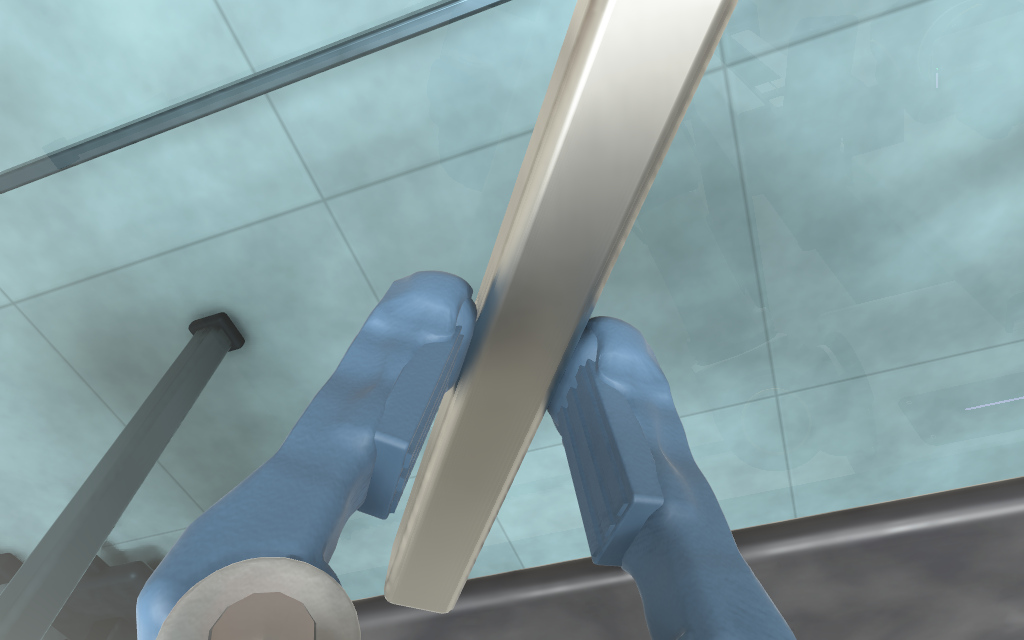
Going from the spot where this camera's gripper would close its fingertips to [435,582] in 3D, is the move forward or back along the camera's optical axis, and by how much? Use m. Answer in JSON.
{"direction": "forward", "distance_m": 0.027}

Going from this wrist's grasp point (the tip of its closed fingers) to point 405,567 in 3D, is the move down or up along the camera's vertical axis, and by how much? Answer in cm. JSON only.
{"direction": "down", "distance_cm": 5.1}

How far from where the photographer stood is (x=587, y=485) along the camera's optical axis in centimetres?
10.4

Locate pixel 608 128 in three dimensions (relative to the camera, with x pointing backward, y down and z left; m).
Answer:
(-0.089, -0.026, -0.013)

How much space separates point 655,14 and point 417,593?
13.1 cm

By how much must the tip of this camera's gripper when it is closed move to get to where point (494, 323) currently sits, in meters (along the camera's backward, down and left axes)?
(0.015, -0.004, 0.003)

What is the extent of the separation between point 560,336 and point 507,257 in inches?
0.67

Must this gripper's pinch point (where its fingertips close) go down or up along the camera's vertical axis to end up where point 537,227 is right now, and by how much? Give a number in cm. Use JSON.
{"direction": "up", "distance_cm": 1.9}

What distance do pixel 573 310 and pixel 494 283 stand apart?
0.045 ft

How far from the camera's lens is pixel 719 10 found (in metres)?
0.081

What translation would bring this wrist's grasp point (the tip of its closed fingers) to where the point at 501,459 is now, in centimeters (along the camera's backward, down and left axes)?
(-0.4, 2.2, 0.2)

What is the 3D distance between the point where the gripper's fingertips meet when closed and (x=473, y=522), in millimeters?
42

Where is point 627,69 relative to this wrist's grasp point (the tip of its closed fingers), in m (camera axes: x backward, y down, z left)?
(0.038, -0.037, -0.015)

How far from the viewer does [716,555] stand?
0.283 feet

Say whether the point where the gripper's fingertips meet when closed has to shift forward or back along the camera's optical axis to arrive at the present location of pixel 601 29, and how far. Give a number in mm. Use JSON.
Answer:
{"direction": "back", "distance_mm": 41}

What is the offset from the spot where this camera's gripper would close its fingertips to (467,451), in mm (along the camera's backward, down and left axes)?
(-3, 21, 9)

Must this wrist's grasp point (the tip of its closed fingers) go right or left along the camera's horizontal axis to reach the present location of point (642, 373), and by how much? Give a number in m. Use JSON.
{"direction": "right", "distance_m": 0.022}

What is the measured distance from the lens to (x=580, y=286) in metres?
0.104

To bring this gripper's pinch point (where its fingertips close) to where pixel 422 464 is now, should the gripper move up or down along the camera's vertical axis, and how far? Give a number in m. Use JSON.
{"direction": "down", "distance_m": 0.027}

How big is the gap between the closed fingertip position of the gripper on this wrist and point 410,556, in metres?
0.058
